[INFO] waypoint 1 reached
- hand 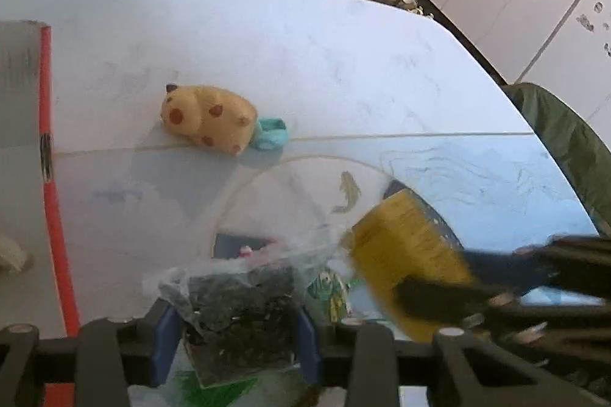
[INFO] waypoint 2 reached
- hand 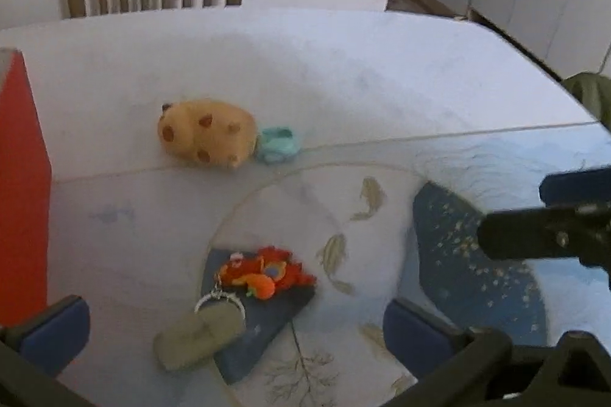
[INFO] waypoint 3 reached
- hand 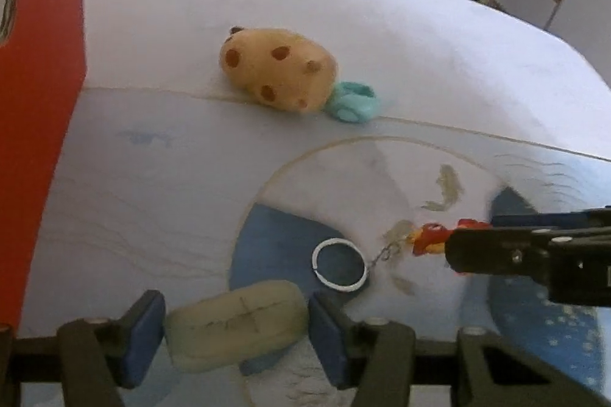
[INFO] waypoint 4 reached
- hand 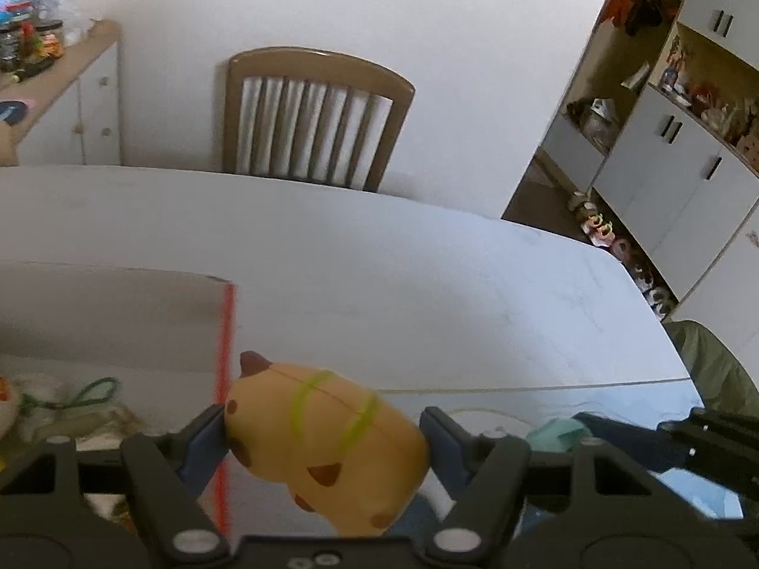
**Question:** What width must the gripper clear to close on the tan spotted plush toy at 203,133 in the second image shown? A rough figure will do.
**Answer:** About 2 inches

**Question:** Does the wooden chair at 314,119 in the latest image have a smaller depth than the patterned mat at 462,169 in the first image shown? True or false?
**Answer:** False

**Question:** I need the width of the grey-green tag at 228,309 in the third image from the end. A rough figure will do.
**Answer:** About 1 inch

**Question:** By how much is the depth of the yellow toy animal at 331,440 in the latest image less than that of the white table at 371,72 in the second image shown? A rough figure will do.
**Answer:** 14 inches

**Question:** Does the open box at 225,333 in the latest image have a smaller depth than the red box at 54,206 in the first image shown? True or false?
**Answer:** False

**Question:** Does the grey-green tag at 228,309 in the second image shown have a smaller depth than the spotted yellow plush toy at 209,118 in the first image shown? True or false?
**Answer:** True

